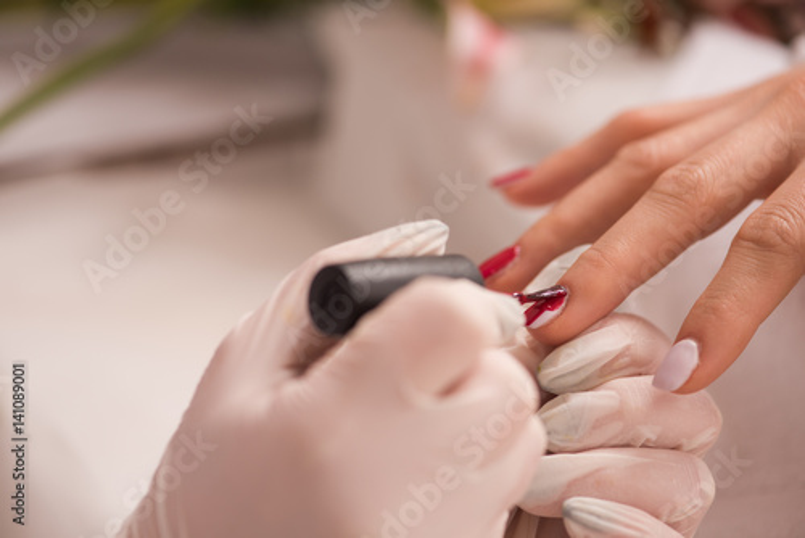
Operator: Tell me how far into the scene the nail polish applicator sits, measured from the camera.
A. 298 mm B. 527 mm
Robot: A. 298 mm
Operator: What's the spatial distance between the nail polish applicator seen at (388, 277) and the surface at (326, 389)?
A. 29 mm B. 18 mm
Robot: A. 29 mm
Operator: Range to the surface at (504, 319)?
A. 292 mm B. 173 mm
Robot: A. 292 mm
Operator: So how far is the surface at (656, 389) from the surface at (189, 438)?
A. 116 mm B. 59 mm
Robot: A. 116 mm
